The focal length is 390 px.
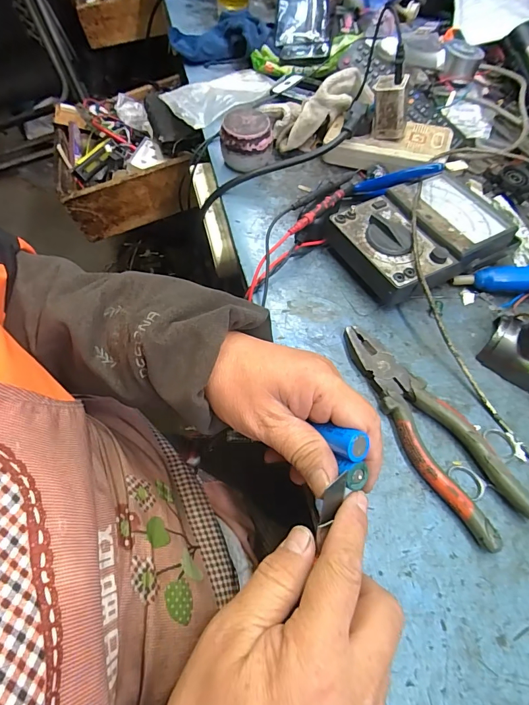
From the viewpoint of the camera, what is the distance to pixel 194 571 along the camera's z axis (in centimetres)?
29.3

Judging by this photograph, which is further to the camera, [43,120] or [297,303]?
[43,120]

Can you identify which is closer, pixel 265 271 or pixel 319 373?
pixel 319 373

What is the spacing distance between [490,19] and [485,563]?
841mm

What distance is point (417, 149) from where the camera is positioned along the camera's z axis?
0.459 m

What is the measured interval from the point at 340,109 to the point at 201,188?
0.673 ft

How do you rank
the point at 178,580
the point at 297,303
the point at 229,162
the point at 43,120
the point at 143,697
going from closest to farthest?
the point at 143,697 → the point at 178,580 → the point at 297,303 → the point at 229,162 → the point at 43,120

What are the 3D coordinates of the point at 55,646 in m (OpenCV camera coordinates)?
(-0.079, 0.111, 0.150)

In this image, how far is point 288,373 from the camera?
236mm

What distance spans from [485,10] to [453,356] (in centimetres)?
70.4

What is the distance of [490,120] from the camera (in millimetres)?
518

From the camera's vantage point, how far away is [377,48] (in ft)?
1.761

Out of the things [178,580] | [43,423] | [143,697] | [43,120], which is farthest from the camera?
[43,120]

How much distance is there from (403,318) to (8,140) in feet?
6.832

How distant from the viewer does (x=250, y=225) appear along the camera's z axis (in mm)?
439

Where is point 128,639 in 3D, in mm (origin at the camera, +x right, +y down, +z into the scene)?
(-83, 175, 240)

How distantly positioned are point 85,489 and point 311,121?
1.589 feet

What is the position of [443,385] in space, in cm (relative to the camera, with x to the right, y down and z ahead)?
(15.8, 2.9, 34.2)

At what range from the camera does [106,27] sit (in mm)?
1116

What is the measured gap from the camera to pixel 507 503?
0.954 ft

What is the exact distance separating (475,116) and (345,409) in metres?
0.507

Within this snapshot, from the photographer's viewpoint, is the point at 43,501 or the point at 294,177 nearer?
the point at 43,501

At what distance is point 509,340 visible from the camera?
0.338 meters
